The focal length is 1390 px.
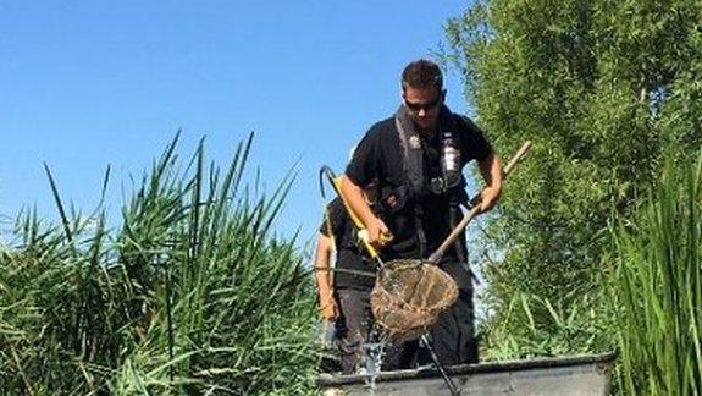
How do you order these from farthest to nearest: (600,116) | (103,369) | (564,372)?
(600,116), (564,372), (103,369)

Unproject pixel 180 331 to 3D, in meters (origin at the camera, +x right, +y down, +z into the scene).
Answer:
(-0.75, 0.59, 6.09)

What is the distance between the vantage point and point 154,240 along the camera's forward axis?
6.33 m

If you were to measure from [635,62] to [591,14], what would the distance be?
4.49 feet

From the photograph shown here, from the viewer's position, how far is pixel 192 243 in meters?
6.39

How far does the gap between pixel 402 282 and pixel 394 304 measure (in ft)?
0.42

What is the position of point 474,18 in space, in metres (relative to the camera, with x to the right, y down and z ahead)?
(2.59, -3.75, 29.33)

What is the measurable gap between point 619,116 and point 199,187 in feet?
66.6

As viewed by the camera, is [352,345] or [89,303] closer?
[89,303]

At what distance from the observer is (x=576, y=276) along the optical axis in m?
20.5

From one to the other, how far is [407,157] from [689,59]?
2022cm

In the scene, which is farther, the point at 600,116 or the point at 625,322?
the point at 600,116

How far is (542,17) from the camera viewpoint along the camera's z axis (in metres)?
28.1

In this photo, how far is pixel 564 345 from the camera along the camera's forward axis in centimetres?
1001

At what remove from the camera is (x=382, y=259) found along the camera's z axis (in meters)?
7.83

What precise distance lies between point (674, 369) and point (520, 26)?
21367 millimetres

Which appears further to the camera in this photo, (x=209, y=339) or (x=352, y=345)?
(x=352, y=345)

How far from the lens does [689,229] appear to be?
7.30 metres

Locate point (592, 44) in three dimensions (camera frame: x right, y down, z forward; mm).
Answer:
(4937, -3126, 28545)

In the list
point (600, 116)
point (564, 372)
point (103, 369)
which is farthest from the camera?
point (600, 116)

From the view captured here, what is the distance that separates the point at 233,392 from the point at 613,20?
859 inches

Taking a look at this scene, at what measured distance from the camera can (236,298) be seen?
6.48 metres

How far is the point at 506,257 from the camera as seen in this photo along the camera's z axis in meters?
25.2
